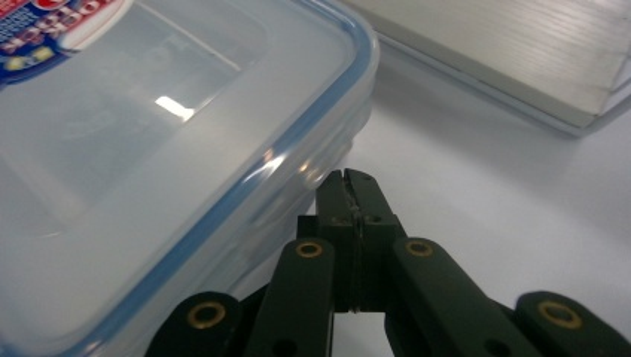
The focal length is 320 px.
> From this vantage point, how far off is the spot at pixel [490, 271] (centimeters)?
roughly 13.2 cm
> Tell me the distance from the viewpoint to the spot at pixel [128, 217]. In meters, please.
roughly 0.135 m
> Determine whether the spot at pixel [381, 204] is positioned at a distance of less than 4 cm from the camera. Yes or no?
no
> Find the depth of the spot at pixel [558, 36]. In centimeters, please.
roughly 16.1 cm
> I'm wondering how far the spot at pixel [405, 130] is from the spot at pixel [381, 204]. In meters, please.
roughly 0.083 m
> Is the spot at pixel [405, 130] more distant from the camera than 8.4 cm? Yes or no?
yes
